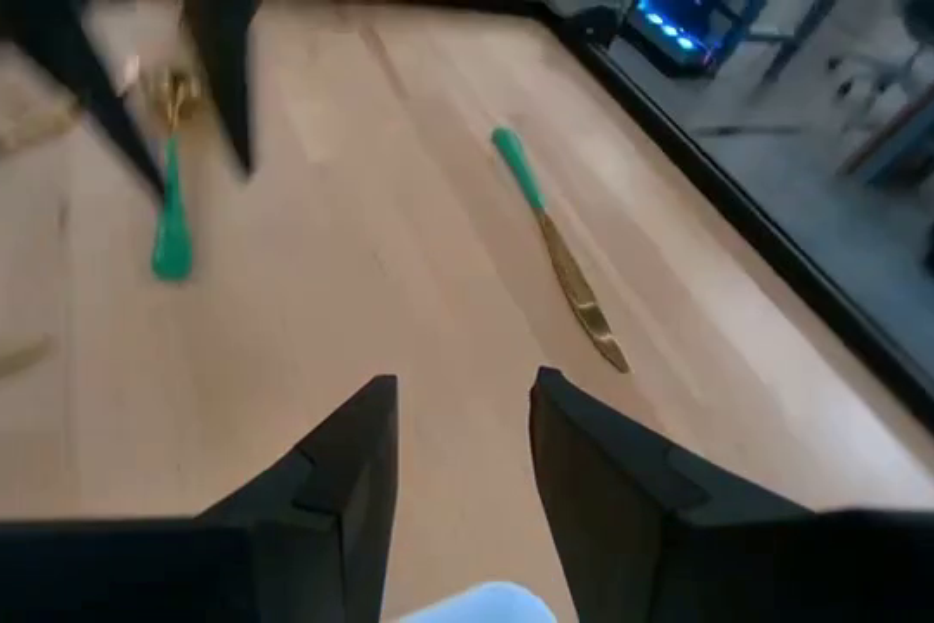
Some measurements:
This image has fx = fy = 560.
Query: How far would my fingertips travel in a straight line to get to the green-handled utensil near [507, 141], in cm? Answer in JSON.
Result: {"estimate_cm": 39.1}
